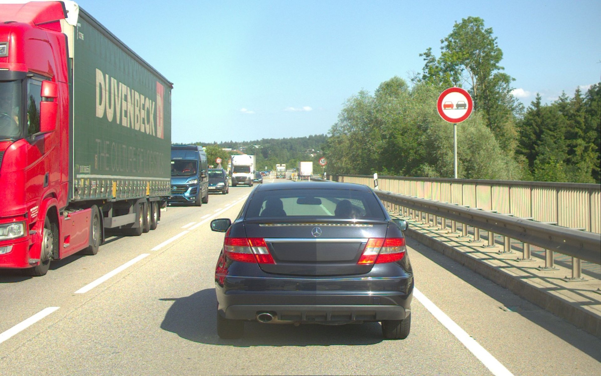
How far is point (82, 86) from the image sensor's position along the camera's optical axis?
1666cm

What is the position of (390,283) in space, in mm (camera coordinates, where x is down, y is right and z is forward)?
(749, 697, 8152)

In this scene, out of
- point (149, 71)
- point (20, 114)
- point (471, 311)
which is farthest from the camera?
point (149, 71)

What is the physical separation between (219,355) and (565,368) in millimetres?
2730

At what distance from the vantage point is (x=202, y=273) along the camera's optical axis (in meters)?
15.5

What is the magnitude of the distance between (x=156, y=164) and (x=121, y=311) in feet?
45.1

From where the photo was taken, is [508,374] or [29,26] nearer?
[508,374]

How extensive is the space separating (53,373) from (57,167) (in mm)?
7575

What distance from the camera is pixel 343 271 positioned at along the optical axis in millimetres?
8020

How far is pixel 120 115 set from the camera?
66.0 feet

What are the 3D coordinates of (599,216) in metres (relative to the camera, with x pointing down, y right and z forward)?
(0.48, 4.43, 15.80)

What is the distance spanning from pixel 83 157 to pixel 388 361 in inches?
376

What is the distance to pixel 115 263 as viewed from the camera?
56.4 ft

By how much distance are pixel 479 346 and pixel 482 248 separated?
354 inches

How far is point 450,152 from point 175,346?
7042 cm

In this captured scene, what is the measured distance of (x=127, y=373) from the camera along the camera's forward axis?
804 cm

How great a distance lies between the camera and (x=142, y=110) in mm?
22752

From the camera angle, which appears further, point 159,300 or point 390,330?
point 159,300

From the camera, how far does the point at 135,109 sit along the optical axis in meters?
21.8

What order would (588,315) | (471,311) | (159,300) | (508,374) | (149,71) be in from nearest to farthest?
(508,374), (588,315), (471,311), (159,300), (149,71)

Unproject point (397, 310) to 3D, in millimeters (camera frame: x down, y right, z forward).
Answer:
(949, 743, 8092)

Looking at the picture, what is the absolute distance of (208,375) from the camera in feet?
26.0

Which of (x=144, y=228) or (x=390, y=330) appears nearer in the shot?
(x=390, y=330)
